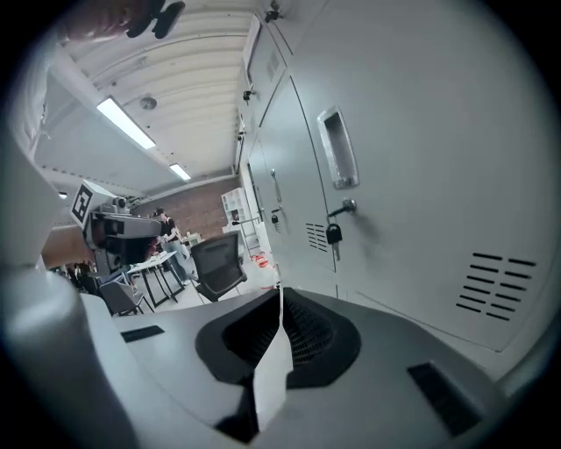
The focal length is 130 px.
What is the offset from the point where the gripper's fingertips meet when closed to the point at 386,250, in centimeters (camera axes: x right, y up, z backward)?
(13.6, 1.9, -2.8)

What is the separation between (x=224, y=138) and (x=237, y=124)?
22.57 inches

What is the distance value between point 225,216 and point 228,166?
1.88 metres

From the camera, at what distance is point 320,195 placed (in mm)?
239

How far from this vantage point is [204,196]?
14.535ft

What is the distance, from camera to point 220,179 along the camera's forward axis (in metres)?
4.48

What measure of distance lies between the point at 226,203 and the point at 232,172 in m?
1.20

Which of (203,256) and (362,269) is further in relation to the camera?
(203,256)

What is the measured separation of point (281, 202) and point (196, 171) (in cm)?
488.7

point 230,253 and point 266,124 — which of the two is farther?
point 230,253

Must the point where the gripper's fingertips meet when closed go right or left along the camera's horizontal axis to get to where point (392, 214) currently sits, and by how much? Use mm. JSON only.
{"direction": "right", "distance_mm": 129}

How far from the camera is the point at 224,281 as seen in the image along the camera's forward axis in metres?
1.22

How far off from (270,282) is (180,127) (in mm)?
2977

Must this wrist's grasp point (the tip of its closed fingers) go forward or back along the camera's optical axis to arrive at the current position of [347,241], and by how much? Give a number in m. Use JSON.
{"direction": "forward", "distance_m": 0.088}

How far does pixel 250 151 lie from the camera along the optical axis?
25.20 inches

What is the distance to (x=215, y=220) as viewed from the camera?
4.67 metres

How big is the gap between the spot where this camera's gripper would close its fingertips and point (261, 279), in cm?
149.7

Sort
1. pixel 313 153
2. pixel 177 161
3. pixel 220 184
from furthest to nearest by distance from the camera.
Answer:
pixel 220 184 → pixel 177 161 → pixel 313 153

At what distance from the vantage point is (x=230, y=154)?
3.67 meters

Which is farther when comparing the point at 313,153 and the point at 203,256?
the point at 203,256

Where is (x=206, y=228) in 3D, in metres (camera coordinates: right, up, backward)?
(-2.771, -0.222, -4.577)

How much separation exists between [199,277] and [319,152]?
1.32 meters

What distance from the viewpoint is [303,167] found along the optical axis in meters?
0.26

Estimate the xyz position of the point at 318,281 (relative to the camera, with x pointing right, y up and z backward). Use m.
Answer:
(0.105, -0.163, -0.337)

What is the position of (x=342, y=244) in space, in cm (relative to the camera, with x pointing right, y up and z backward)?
(10.4, -3.6, -20.8)

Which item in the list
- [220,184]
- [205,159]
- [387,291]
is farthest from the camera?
[220,184]

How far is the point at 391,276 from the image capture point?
0.13m
